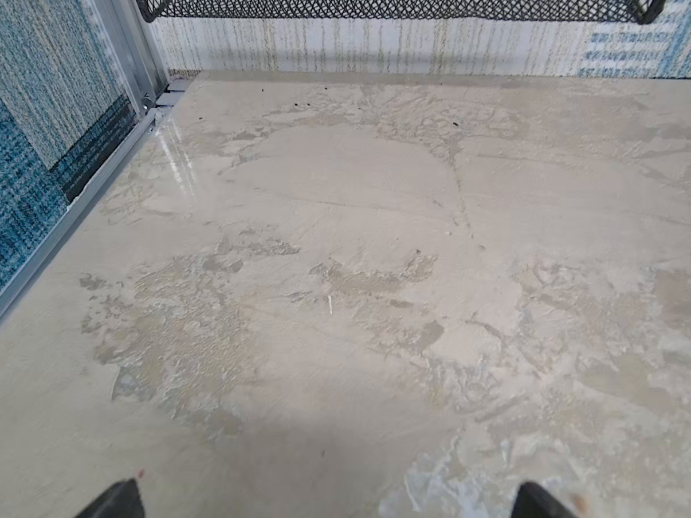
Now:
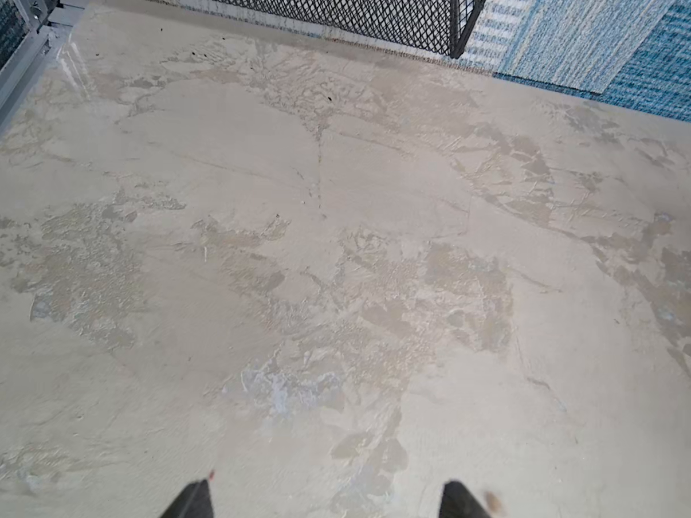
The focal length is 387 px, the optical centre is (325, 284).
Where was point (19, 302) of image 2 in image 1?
[101, 376]
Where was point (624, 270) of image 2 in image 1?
out of view
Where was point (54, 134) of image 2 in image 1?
[155, 191]
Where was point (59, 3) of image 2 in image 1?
[166, 90]
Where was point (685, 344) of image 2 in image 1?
out of view
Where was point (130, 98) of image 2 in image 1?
[233, 150]
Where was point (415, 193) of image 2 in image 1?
[601, 209]
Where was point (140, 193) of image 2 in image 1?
[247, 240]
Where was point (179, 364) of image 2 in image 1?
[308, 463]
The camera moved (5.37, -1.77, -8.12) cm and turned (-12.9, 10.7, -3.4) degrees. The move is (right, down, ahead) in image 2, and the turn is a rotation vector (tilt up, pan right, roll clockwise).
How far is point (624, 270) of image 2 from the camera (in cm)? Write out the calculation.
In image 1: out of view, so can't triangulate
Depth by eye ≈ 33.4 cm
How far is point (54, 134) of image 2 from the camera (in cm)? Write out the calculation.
In image 1: (155, 191)
Lens distortion: small, but non-square pixels can throw off triangulation
Depth by eye ≈ 31.8 cm
